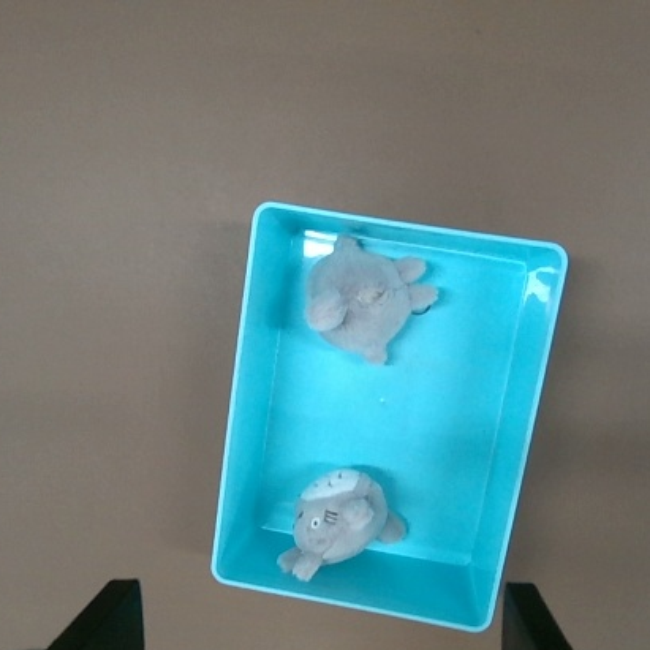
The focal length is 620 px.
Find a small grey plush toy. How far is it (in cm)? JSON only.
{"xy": [361, 293], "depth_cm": 52.4}
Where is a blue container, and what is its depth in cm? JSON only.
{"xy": [435, 423], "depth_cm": 58.8}
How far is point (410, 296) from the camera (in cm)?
55.0
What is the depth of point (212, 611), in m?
0.64
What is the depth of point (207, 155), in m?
0.56
